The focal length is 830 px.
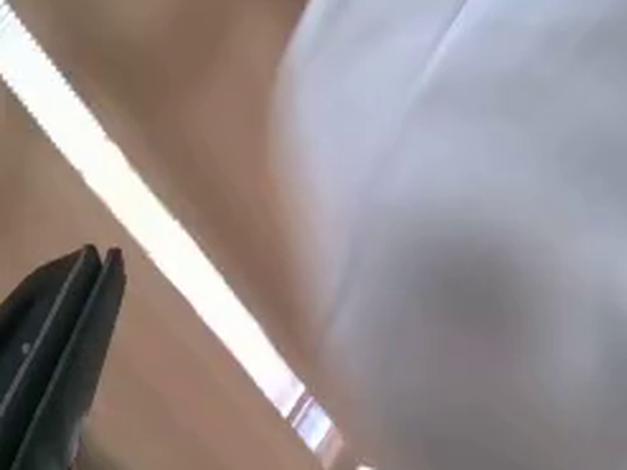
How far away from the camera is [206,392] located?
0.908 metres

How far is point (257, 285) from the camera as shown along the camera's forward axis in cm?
83.6

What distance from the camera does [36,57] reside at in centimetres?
63.3

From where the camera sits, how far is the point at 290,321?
0.892 m

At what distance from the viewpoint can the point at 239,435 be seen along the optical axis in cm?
96.3

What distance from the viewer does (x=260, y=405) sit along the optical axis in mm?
951

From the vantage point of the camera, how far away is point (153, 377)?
0.865 m

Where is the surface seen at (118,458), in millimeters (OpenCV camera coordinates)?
(-213, 245, 898)

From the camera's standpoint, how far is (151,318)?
0.815m

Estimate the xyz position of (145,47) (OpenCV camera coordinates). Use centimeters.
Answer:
(-12.5, -14.1, 64.3)

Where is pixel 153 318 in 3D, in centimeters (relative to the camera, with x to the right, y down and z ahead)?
(-15.6, 8.3, 81.6)

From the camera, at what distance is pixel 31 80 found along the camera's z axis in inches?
25.30
